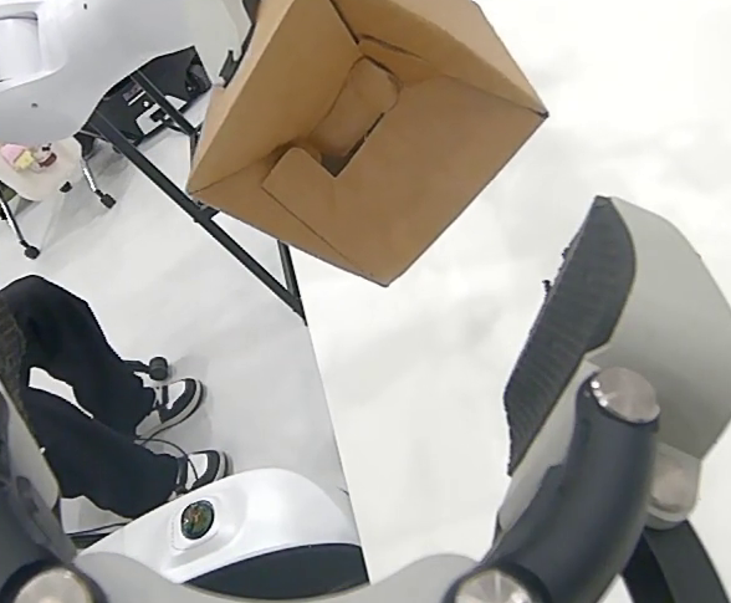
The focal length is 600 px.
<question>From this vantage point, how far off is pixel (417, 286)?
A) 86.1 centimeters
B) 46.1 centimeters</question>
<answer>B)</answer>
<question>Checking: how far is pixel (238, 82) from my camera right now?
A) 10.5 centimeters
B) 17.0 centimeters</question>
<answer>B)</answer>
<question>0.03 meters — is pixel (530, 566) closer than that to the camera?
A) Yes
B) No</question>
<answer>B)</answer>
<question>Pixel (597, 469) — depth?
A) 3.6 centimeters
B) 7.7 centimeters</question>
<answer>B)</answer>
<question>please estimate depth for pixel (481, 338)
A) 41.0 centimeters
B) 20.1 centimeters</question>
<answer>A)</answer>
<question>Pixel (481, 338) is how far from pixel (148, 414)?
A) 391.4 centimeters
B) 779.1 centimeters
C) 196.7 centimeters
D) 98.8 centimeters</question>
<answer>D)</answer>
